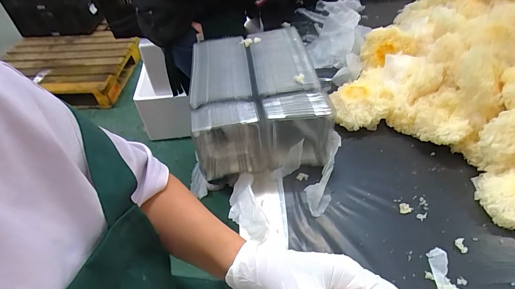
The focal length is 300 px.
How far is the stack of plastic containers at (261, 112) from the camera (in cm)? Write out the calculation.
Opposite edges: (261, 32), (261, 171)
Real span ≈ 28.9 cm
Span in pixels = 171 − 32 = 139 px
Depth = focal length × real span / span in pixels = 300 × 28.9 / 139 = 62.4 cm
